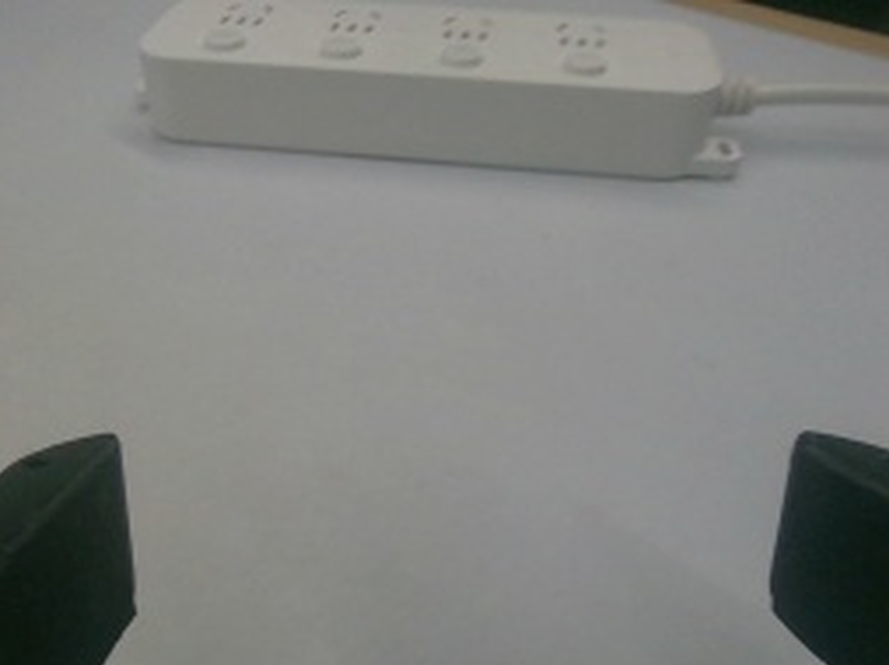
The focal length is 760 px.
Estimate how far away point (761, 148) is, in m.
0.284
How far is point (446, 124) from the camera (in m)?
0.259
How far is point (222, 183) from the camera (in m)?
0.262
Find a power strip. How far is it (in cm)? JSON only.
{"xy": [456, 85], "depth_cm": 25.0}
